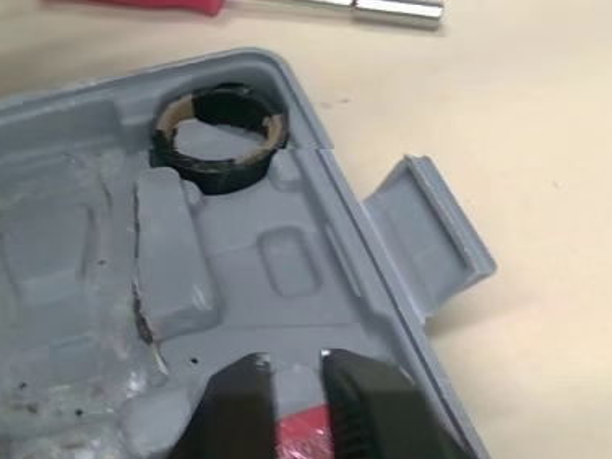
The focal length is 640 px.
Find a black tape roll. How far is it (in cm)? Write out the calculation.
Position in the image: (239, 106)
Edges: (165, 107), (270, 163)
Size in pixels = √((270 − 165)² + (163 − 107)²) = 119 px
Real size ≈ 4.1 cm
Distance from the camera = focal length × real size ÷ size in pixels = 640 × 4.1 ÷ 119 = 22.1 cm
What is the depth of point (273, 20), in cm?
27.6
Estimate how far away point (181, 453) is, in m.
0.074
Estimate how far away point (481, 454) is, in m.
0.131
